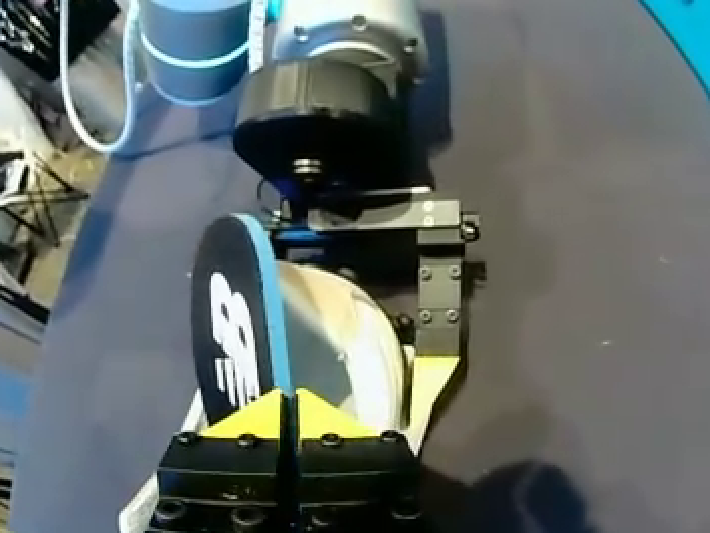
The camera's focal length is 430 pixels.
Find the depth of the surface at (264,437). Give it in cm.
The estimated depth of the surface at (264,437) from the camera is 9.2 cm.
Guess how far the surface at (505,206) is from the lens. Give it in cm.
The depth of the surface at (505,206) is 25.2 cm.
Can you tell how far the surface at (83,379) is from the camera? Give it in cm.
The estimated depth of the surface at (83,379) from the camera is 31.3 cm.
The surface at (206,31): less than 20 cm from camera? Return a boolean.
false
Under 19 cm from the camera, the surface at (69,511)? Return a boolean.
false
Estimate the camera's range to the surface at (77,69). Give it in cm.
Along the camera's viewing axis, the surface at (77,69) is 98.7 cm out.
